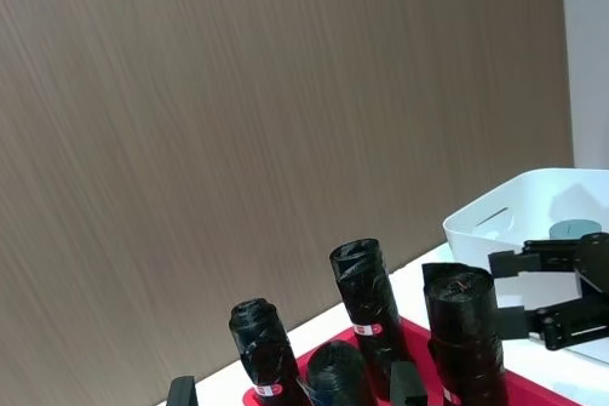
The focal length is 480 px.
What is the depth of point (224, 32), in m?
0.540
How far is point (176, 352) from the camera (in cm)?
58.5
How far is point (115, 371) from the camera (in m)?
0.556
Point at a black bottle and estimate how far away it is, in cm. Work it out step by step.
Position in the image: (260, 337)
Edges: (255, 390), (298, 374)
Apparent size = sqrt((298 - 255)^2 + (390 - 374)^2) = 46 px
Actual size ≈ 3.8 cm
Distance = focal length * actual size / apparent size = 480 * 3.8 / 46 = 39.7 cm
